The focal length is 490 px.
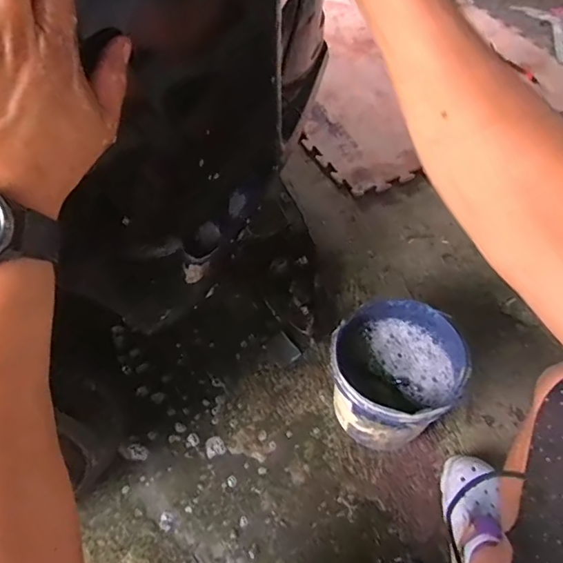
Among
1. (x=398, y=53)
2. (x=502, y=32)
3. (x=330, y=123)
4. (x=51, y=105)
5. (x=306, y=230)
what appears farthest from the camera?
(x=502, y=32)

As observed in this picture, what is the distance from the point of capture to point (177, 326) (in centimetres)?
108.2

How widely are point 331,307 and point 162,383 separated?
1.429 feet

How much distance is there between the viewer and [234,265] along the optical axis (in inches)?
45.81

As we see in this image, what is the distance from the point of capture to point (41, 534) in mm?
234

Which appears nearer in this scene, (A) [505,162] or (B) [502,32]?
(A) [505,162]

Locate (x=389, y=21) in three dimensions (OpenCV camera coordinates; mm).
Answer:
(71, -171, 322)

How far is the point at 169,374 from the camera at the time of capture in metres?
1.057

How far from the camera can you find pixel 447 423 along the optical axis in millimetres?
995

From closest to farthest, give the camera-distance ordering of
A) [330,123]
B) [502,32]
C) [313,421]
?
[313,421]
[330,123]
[502,32]

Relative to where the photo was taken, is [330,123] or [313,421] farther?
[330,123]

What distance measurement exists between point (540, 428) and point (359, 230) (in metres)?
0.853

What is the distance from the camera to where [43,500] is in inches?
9.53

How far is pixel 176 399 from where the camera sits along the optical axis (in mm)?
1030

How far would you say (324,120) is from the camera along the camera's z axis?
59.43 inches

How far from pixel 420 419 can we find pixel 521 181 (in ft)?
1.739

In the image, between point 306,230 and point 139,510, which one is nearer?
point 139,510

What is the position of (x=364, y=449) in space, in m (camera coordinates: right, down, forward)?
(0.164, 0.332, 0.965)

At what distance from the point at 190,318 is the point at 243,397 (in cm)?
21.2

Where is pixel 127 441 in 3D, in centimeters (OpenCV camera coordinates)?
(-30.3, 31.5, 96.0)

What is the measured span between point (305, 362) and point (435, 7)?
2.749ft

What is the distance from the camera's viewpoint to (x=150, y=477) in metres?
0.941

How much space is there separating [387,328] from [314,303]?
0.971 ft
